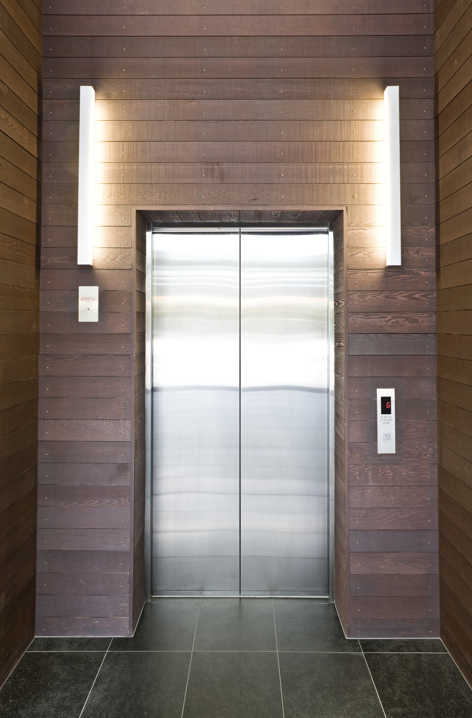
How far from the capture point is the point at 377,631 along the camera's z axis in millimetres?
2637

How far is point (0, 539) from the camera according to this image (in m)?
2.28

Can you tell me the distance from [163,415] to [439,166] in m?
2.08

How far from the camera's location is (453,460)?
2.47 meters

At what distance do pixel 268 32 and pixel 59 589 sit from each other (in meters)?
3.17

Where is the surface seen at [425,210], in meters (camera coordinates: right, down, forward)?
(1.01, -0.80, 2.67)

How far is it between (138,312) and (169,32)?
150 cm

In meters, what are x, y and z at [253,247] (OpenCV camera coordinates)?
(0.10, -0.68, 3.06)

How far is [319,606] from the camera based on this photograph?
9.62ft

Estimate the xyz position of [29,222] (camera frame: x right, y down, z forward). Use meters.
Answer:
(-1.06, -0.70, 2.56)

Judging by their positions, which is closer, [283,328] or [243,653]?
[243,653]

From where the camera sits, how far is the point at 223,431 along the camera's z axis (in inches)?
121

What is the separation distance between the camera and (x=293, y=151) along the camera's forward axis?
268 cm

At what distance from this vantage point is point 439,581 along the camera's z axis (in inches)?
104

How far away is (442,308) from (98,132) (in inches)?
80.6

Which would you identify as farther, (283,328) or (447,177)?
(283,328)

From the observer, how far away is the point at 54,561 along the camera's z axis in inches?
105

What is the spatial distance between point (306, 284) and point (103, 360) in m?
1.29

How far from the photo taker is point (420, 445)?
2672mm

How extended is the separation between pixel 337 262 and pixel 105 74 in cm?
163
